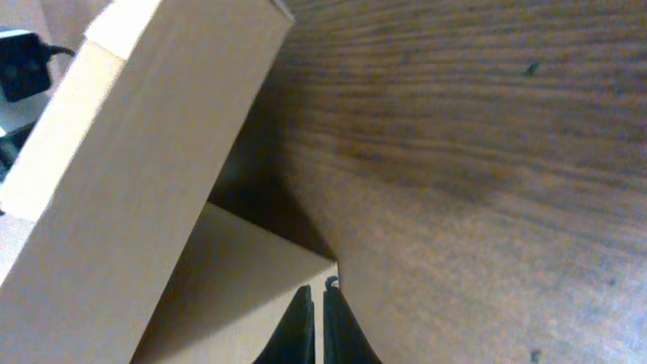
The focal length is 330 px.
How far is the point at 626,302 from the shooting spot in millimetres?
81

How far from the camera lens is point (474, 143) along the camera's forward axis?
0.099 meters

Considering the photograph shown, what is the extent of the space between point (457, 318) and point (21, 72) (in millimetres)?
322

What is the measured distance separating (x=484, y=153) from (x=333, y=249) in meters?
0.089

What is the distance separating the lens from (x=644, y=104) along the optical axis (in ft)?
0.231

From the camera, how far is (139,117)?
0.089 meters

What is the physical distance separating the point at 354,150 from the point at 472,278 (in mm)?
64

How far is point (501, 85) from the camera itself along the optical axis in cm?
9.0

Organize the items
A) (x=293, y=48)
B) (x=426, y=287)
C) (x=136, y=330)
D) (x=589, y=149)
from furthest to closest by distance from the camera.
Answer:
(x=293, y=48)
(x=426, y=287)
(x=136, y=330)
(x=589, y=149)

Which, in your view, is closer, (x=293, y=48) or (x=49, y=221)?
(x=49, y=221)

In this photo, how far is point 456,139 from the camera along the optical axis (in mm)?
103

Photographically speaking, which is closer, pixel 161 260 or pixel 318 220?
pixel 161 260

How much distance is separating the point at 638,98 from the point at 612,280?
0.145 ft

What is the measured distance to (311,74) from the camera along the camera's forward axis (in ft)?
0.470

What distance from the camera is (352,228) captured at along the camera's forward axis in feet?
0.488

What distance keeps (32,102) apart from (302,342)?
0.298m

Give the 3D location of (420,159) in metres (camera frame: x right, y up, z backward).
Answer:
(0.034, 0.008, -0.114)

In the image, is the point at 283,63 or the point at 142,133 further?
the point at 283,63

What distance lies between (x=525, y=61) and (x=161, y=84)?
0.097 metres

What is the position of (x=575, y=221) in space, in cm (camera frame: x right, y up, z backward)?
(6.5, -1.0, -8.5)

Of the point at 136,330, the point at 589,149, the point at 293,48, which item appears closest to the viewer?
the point at 589,149

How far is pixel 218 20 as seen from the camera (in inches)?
3.86

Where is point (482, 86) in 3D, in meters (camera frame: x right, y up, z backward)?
(0.045, 0.027, -0.093)
